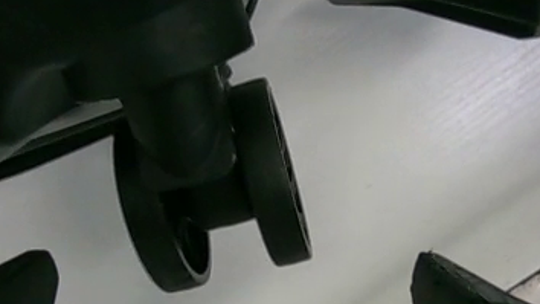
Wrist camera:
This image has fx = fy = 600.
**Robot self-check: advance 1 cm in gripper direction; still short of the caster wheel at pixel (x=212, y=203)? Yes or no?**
yes

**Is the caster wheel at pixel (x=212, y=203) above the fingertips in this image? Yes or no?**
yes

